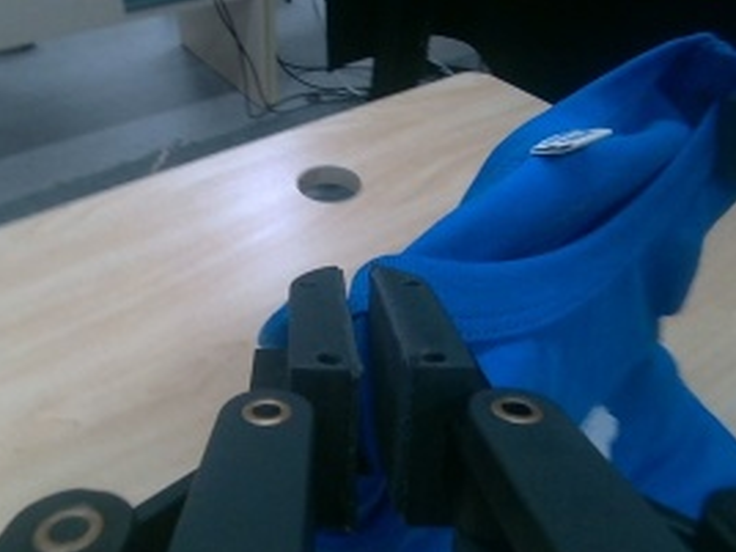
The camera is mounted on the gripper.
camera to the spot at (x=322, y=369) distance pls
Reply in plain English. 7.7 cm from the camera.
how far between the spot at (x=108, y=361) and the spot at (x=424, y=133)
Reply in plain English. Just about 32.9 cm.
What is the distance between the camera and the spot at (x=424, y=133)? Reply in plain English. Roughly 52.4 cm.
depth of the spot at (x=449, y=12)
Reply in plain English. About 145.6 cm.
Let me know the depth of the spot at (x=108, y=361). Reply in plain English. It's 31.7 cm away.
Depth order question: does the spot at (x=347, y=457) come after the spot at (x=196, y=83) going away from the camera? True or false? false
